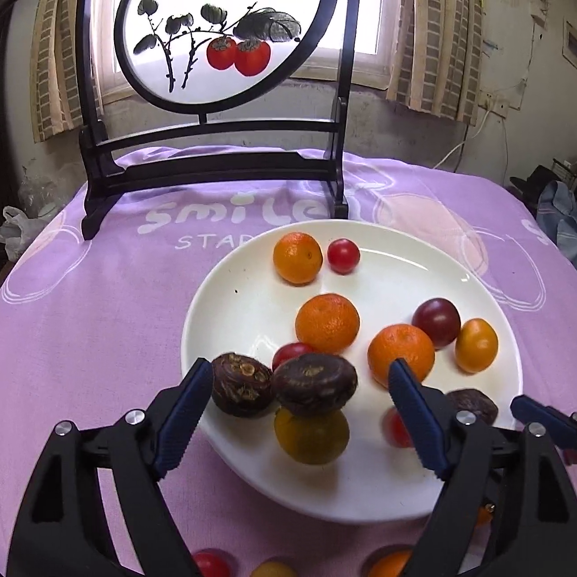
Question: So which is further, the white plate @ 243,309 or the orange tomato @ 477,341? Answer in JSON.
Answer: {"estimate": "white plate"}

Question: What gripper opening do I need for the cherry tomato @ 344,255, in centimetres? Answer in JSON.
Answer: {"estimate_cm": 3.0}

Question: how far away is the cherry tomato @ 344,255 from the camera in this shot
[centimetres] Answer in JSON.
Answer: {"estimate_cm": 24.0}

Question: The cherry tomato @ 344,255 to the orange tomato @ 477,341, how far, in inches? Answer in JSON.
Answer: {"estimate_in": 5.3}

